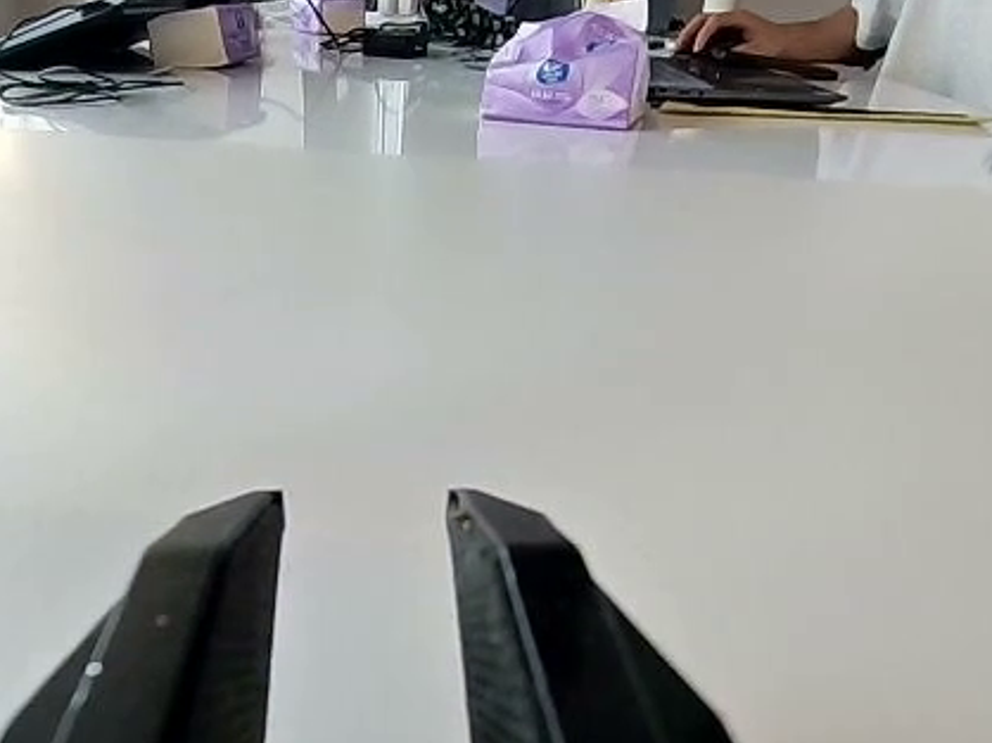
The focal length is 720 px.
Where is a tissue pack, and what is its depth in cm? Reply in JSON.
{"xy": [575, 70], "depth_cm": 55.5}
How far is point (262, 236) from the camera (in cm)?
34.2
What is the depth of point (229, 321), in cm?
26.5
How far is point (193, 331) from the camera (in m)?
0.259
